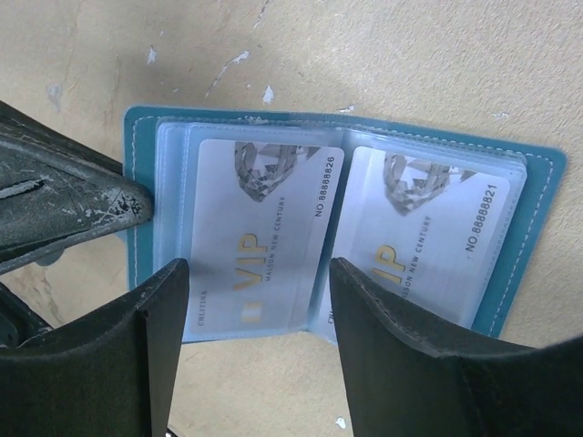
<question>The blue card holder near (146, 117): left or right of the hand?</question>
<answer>left</answer>
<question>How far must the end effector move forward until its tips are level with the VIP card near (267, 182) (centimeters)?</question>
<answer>roughly 1.9 centimetres</answer>
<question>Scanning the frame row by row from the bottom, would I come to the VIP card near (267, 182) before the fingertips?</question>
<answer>no</answer>
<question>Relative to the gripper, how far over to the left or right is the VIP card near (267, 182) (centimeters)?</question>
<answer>0.3 centimetres to the right</answer>
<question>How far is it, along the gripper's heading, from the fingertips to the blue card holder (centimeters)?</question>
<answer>roughly 2.4 centimetres</answer>
